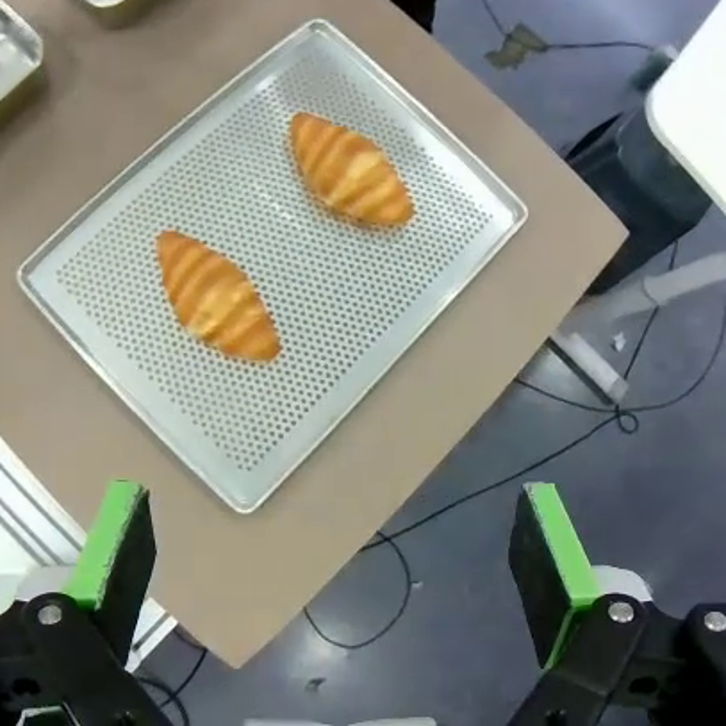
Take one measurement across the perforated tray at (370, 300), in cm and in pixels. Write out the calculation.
Physical span ≈ 31.1 cm
Edges: (156, 144), (390, 367)
Span in pixels = √((390 − 156)² + (367 − 144)²) = 323 px
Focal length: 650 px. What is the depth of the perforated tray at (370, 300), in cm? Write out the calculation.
Depth = focal length × physical span / span in pixels = 650 × 31.1 / 323 = 62.6 cm
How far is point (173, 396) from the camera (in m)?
0.563
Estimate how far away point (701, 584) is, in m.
1.516
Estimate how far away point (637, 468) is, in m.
1.545
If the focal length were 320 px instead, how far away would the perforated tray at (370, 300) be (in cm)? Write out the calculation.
Depth = focal length × physical span / span in pixels = 320 × 31.1 / 323 = 30.8 cm
